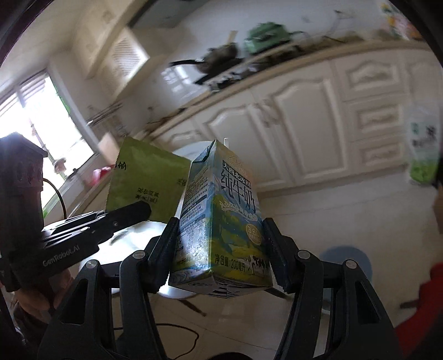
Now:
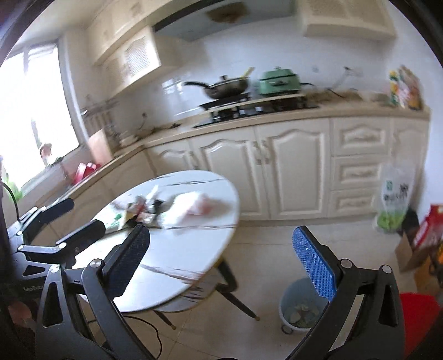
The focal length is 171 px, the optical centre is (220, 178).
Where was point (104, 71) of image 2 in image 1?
[99, 80]
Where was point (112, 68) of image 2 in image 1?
[106, 75]
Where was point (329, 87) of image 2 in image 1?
[325, 35]
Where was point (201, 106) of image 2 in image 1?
[197, 83]
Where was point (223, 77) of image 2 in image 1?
[210, 50]
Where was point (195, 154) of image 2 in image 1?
[201, 132]
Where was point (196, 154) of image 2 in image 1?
[203, 131]
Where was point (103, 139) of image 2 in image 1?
[112, 142]
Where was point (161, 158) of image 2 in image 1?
[170, 144]
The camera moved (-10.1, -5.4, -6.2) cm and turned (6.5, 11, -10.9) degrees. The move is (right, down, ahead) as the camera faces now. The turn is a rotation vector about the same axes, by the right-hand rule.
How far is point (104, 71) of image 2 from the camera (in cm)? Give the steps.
Match in image 1: (99, 80)
Lens distortion: too large to triangulate
Depth ~ 116.4 cm
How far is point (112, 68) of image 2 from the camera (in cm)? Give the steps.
Match in image 1: (106, 75)
Lens distortion: too large to triangulate
Depth ~ 112.7 cm
